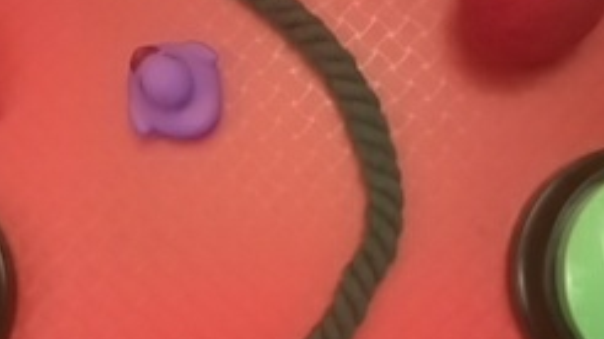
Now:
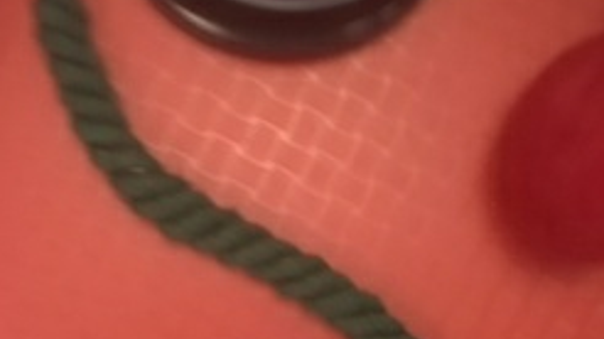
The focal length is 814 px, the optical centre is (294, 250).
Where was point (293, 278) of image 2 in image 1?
[298, 28]
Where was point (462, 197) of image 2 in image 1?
[432, 14]
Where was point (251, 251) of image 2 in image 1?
[275, 1]
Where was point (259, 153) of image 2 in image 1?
out of view
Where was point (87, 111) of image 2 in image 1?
out of view
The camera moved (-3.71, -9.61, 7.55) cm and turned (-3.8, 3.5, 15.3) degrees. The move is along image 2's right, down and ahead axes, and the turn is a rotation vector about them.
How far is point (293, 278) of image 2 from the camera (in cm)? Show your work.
Match in image 1: (298, 28)
Lens distortion: small
With the camera's turn undone = (298, 28) rotated by (3.8, -3.5, -15.3) degrees = (181, -18)
Shift in y = -18 - 278 = -296 px
Pixels from centre = -18 - 250 = -268 px
Depth = (focal length × move down - pixels from centre × move ahead) / shift = (814 × (-9.61) - (-268) × 7.55) / (-296) = (-7822.54 - (-2023.4)) / (-296) = -5799.14 / (-296) = 19.6 cm
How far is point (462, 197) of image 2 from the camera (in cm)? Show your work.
Match in image 1: (432, 14)
Lens distortion: small
With the camera's turn undone = (432, 14) rotated by (3.8, -3.5, -15.3) degrees = (309, -66)
Shift in y = -66 - 197 = -263 px
Pixels from centre = -66 - 250 = -316 px
Depth = (focal length × move down - pixels from centre × move ahead) / shift = (814 × (-9.61) - (-316) × 7.55) / (-263) = (-7822.54 - (-2385.8)) / (-263) = -5436.74 / (-263) = 20.7 cm
